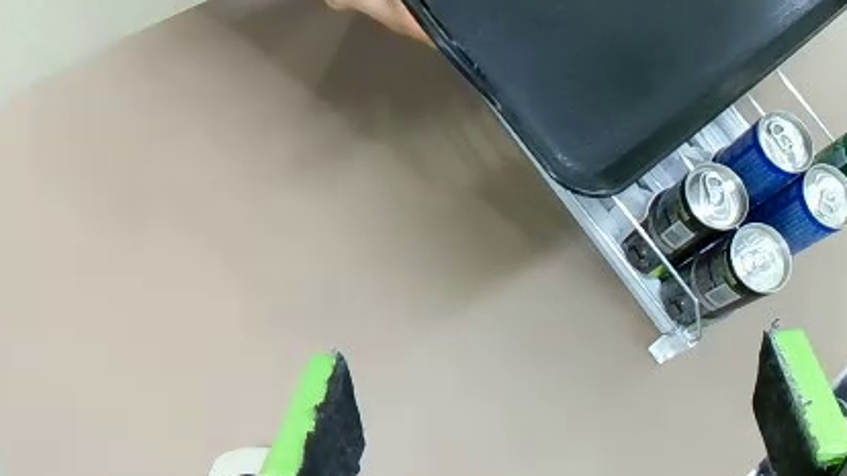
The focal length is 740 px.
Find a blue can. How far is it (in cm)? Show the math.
Location: (772, 154)
Edge pixels: (747, 129), (790, 181)
Size in the image = √((790 - 747)² + (181 - 129)²) = 67 px
True size ≈ 5.1 cm
Distance = focal length × true size / size in the image = 740 × 5.1 / 67 = 56.3 cm
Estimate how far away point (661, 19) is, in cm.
50.9
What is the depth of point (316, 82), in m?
0.604
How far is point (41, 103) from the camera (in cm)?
52.9
